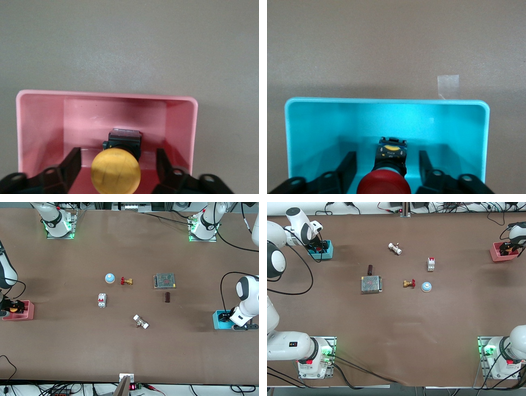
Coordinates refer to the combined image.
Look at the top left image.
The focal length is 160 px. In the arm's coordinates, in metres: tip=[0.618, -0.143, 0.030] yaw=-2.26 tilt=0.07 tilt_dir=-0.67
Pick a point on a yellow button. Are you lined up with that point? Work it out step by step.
Yellow button: pixel (116, 172)
Spot straight below the gripper: (120, 154)
Gap right in the picture ≈ 0.000 m
Gap up in the picture ≈ 0.008 m (measured parallel to the ground, though from here the point appears below the landing spot)
Picture right, in the arm's axes = (cos(yaw), sin(yaw)) = (cos(-2.26), sin(-2.26)) = (-0.636, -0.772)
Picture up, in the arm's axes = (-sin(yaw), cos(yaw)) = (0.772, -0.636)
Move = gap right * picture right + gap up * picture up = 0.000 * (-0.636, -0.772) + 0.008 * (0.772, -0.636) = (0.006, -0.005) m
Target = tip + move = (0.618, -0.143) + (0.006, -0.005) = (0.624, -0.148) m
Distance to move = sqrt(0.006^2 + (-0.005)^2) = 0.008 m
Lined up (within 0.02 m)? 0.008 < 0.02, so yes
